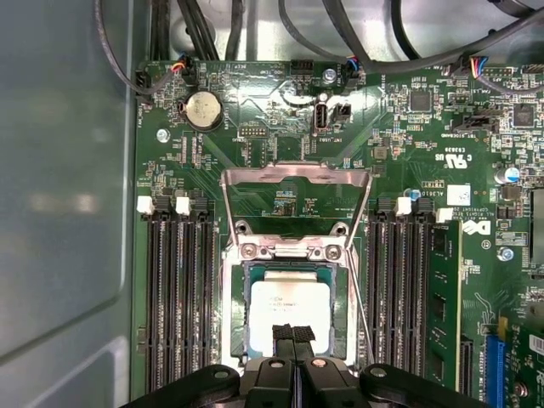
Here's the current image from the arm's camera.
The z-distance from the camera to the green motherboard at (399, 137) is 7 inches.
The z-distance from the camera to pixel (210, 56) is 8 inches.
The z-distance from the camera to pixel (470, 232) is 7 inches.
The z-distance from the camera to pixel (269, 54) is 8 inches.
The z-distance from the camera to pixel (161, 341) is 7 inches.
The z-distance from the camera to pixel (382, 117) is 7 inches.
